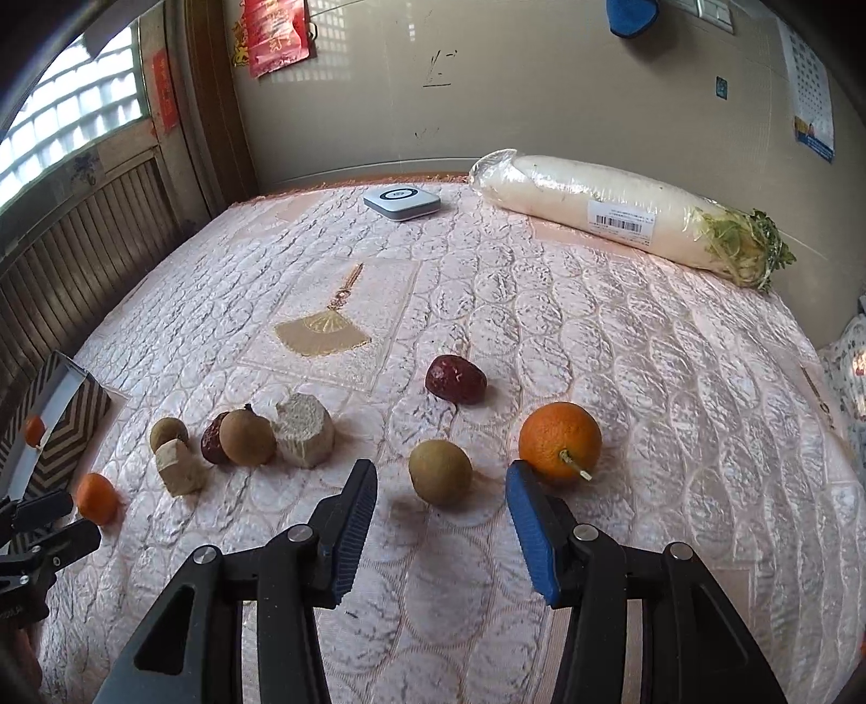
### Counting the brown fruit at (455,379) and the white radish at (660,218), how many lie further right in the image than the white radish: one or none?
none

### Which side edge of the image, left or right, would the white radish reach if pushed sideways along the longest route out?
left

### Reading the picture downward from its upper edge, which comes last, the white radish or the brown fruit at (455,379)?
the brown fruit

